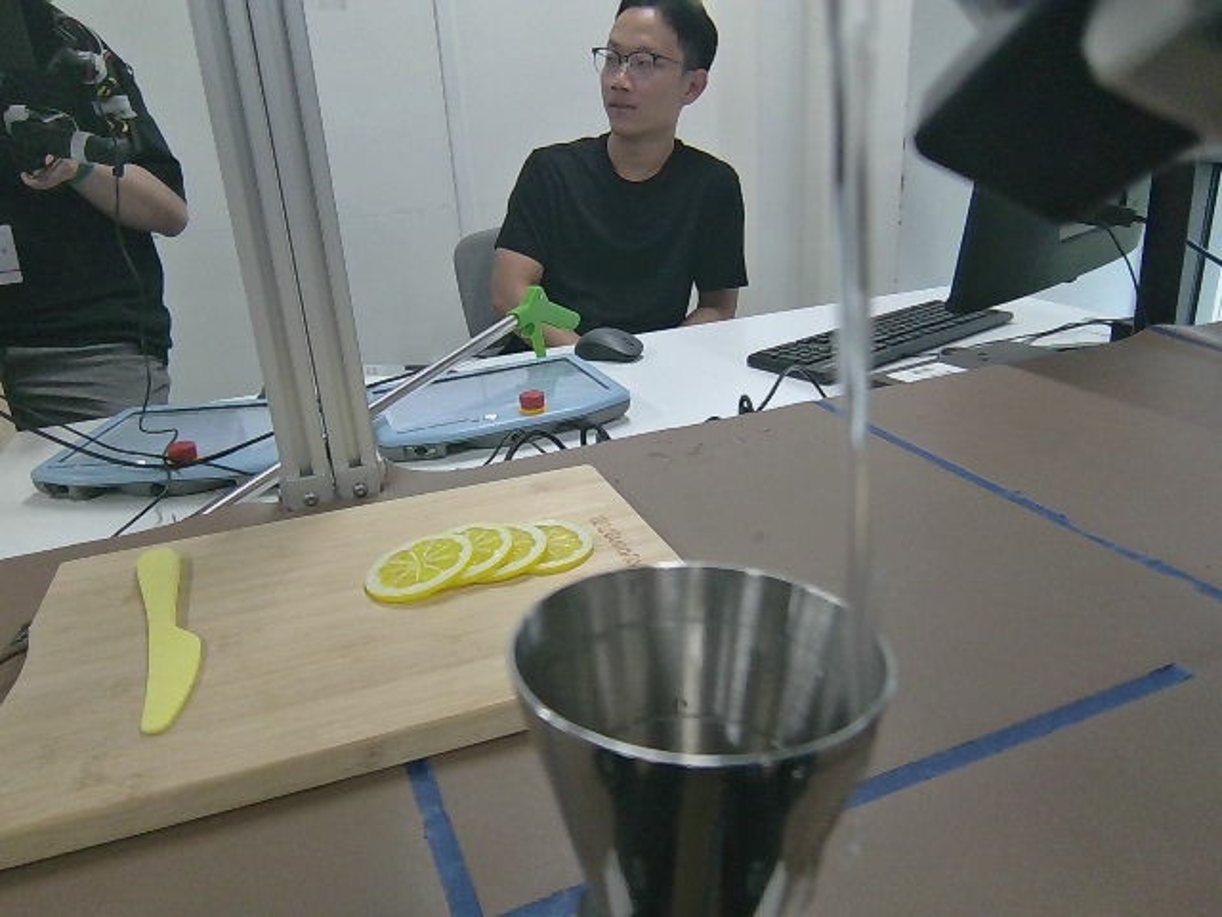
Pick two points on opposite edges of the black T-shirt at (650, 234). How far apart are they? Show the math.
Real span ~ 48.1 cm
Edges: (501, 234), (743, 234)
Span in pixels = 743 - 501 = 242 px
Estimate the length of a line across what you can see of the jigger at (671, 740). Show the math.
Real span ~ 4.0 cm
Edges: (533, 740), (871, 740)
Span in pixels = 871 - 533 = 338 px
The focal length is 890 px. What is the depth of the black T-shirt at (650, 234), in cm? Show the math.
Distance = focal length * real span / span in pixels = 890 * 48.1 / 242 = 176.9 cm
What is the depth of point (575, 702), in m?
0.134
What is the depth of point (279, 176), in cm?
52.7
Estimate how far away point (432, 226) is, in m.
2.454
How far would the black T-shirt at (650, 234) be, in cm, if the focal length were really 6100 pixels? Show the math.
Distance = focal length * real span / span in pixels = 6100 * 48.1 / 242 = 1212.4 cm
